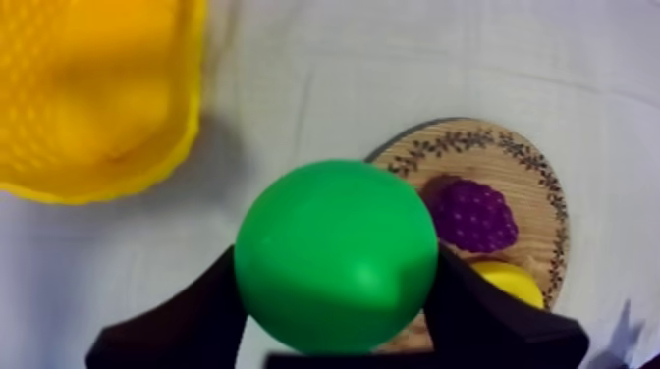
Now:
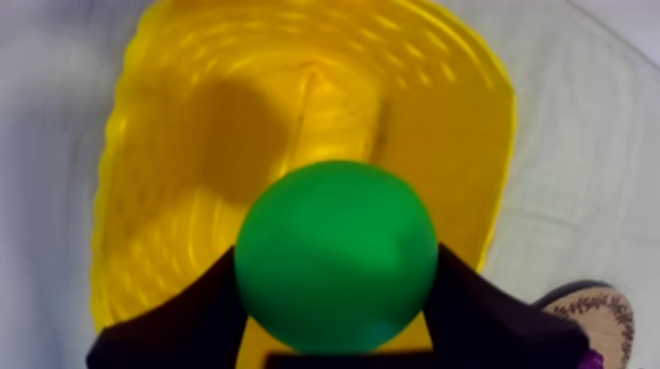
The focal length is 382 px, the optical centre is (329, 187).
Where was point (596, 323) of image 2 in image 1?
[486, 179]
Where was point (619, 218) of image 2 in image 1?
[477, 67]
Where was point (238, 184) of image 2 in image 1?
[85, 88]
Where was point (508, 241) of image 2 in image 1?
[328, 95]
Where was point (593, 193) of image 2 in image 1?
[428, 44]
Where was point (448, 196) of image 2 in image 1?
[197, 35]
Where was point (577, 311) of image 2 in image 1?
[449, 163]
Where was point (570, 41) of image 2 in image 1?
out of view
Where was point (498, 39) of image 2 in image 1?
out of view
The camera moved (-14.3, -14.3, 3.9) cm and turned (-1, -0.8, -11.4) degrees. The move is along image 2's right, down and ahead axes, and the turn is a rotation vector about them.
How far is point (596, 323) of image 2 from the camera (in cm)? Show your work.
In image 1: (486, 179)
Lens distortion: too large to triangulate
Estimated depth ≈ 34.7 cm
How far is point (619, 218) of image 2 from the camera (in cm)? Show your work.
In image 1: (477, 67)
Lens distortion: too large to triangulate
Estimated depth ≈ 35.1 cm
